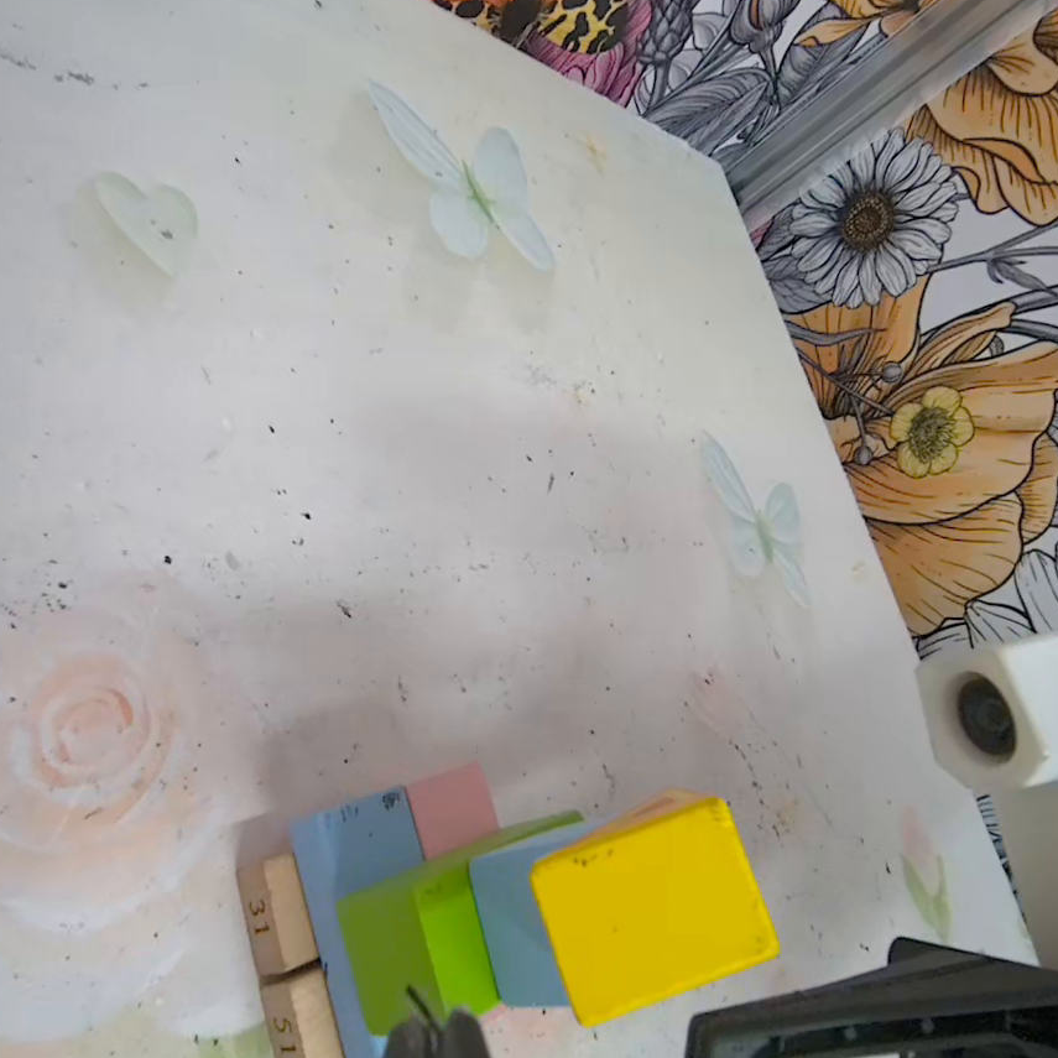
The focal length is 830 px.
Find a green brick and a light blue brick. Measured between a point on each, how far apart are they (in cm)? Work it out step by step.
Green brick: at (413, 931), depth ≈ 17.6 cm
Light blue brick: at (529, 983), depth ≈ 17.0 cm
Gap across the image ≈ 2.5 cm
Depth gap = 17.6 − 17.0 = 0.6 cm
Total distance = √(gap across the image² + depth gap²) = √(2.5² + 0.6²) = 2.6 cm
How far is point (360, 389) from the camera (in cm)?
30.3
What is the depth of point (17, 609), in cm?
20.0
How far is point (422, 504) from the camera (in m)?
0.304
